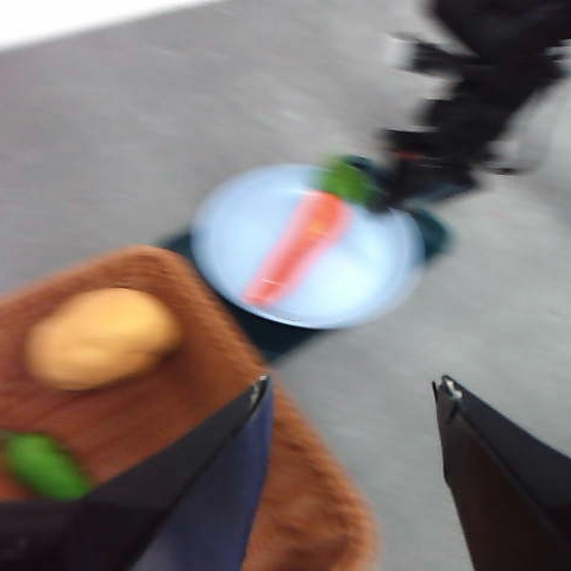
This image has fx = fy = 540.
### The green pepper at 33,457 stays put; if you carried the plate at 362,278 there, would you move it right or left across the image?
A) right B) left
B)

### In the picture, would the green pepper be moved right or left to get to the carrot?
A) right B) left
A)

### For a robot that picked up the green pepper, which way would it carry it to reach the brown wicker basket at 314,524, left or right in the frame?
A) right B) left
A)

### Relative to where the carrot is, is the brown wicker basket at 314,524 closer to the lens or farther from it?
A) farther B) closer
B)

